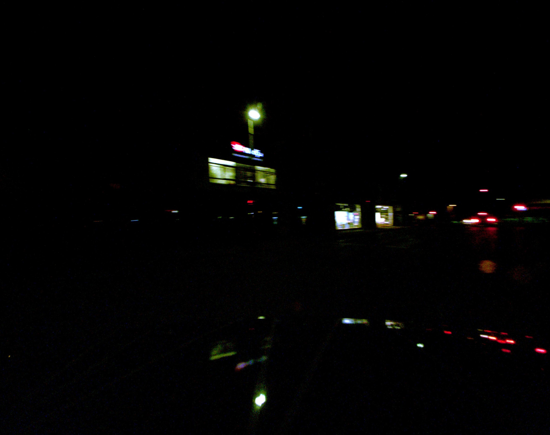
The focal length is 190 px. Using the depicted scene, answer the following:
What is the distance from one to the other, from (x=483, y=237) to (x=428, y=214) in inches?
2037

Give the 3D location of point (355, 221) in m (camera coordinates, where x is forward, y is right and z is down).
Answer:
(28.07, 11.58, 0.24)

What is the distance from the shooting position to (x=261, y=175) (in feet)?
54.9

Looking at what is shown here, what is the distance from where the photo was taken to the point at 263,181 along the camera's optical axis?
17031 millimetres

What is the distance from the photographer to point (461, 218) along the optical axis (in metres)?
72.4

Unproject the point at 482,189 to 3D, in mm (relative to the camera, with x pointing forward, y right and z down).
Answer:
(34841, 37176, -5464)

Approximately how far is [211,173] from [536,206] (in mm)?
64018

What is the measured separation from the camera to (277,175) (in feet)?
58.2

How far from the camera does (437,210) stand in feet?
178

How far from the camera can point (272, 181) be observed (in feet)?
56.9

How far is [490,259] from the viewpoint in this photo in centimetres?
705

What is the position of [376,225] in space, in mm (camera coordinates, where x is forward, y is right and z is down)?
(30393, 15786, 927)

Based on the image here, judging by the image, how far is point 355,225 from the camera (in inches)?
1080

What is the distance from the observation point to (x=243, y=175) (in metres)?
15.7
